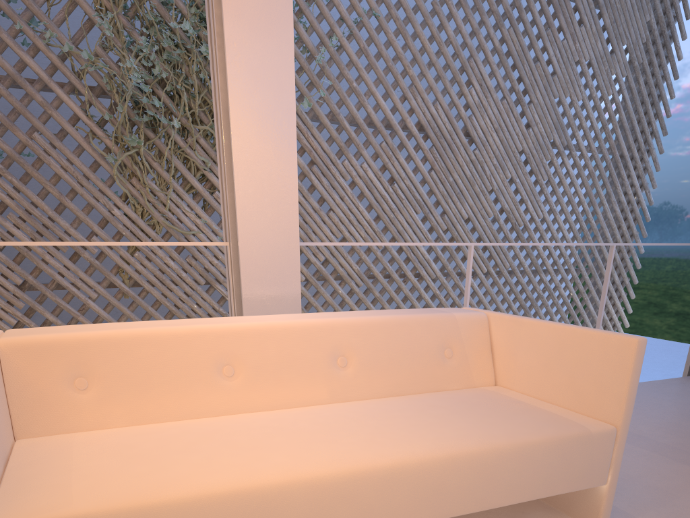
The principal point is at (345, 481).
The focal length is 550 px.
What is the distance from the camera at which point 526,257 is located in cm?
383

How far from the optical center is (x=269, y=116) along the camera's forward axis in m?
1.22

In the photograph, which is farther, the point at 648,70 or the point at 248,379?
the point at 648,70

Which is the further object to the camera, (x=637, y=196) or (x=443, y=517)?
(x=637, y=196)

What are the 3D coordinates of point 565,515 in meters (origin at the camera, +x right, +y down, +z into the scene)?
(0.43, 0.07, 1.08)

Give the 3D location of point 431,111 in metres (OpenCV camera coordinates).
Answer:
(0.48, -2.04, 3.06)

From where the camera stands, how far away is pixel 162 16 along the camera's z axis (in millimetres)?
2329

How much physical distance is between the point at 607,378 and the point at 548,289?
11.1 feet

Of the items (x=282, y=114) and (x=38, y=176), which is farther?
(x=38, y=176)

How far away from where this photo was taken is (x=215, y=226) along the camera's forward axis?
2708mm

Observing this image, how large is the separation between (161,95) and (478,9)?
185 cm

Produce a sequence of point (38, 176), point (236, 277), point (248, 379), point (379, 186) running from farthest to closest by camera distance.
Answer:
point (379, 186)
point (38, 176)
point (236, 277)
point (248, 379)

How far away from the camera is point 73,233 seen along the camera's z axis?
2.43m

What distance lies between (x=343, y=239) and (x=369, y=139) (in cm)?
51

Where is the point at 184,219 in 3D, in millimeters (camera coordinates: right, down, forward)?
(-762, -1245, 2630)

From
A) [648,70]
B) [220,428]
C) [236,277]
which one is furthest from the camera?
[648,70]

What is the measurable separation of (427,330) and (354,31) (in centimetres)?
247

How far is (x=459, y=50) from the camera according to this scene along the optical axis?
3012 millimetres

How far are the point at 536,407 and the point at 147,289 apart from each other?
2238 millimetres

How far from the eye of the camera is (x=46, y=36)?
211 cm

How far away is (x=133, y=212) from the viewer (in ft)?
8.27

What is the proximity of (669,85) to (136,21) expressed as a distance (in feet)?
11.7

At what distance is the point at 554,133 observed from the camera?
138 inches
